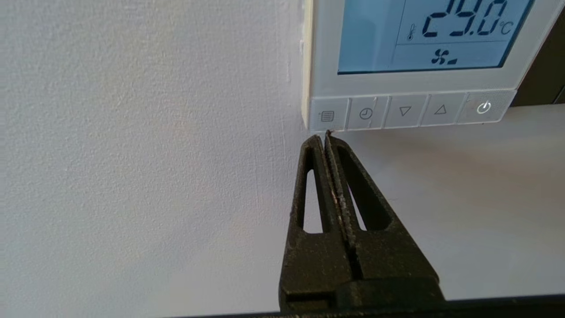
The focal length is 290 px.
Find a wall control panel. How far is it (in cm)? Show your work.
Location: (415, 83)
Edge pixels: (303, 66), (530, 66)
Apparent size = 530 − 303 = 227 px
Actual size ≈ 8.8 cm
Depth = focal length × actual size ÷ apparent size = 290 × 8.8 ÷ 227 = 11.2 cm
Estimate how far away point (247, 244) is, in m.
0.186
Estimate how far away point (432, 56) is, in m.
0.105
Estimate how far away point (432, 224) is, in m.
0.188
